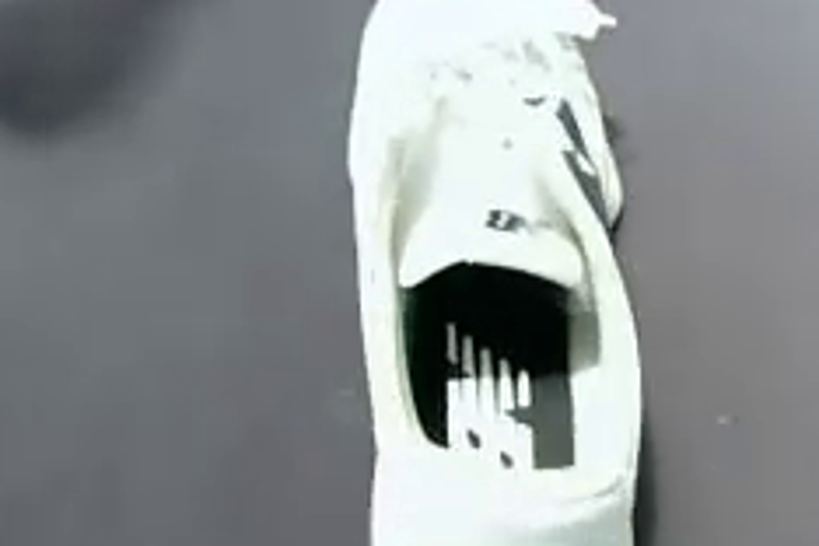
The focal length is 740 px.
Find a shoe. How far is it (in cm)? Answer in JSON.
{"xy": [488, 292], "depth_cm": 25.7}
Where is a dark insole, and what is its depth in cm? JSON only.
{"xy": [488, 365], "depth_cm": 24.8}
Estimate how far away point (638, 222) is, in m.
0.320
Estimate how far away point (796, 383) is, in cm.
29.2
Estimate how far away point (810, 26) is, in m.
0.379
